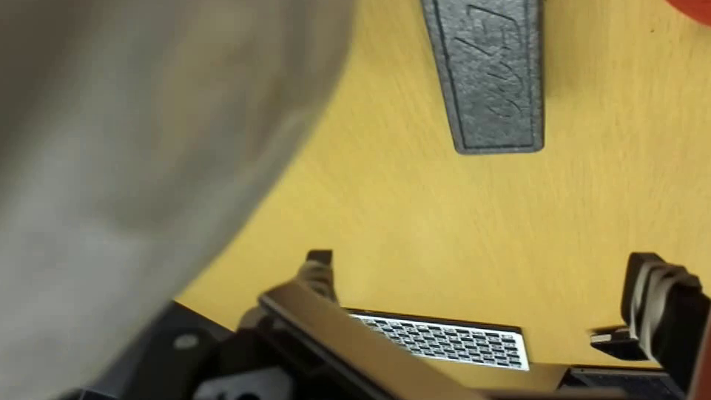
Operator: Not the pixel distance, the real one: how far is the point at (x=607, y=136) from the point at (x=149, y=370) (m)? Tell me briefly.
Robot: 0.303 metres or so.
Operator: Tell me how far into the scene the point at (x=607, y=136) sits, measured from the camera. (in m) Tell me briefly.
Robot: 0.324 metres.
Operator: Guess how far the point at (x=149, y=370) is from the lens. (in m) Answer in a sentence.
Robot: It's 0.099 metres away.
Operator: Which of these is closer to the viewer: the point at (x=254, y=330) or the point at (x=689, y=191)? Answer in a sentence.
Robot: The point at (x=254, y=330) is the nearer one.
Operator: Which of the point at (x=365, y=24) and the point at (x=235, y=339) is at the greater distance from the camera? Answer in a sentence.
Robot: The point at (x=365, y=24), it's more distant.
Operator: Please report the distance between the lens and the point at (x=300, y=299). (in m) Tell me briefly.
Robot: Around 0.120 metres.
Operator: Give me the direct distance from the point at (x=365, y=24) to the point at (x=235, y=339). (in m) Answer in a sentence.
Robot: The distance is about 0.215 metres.
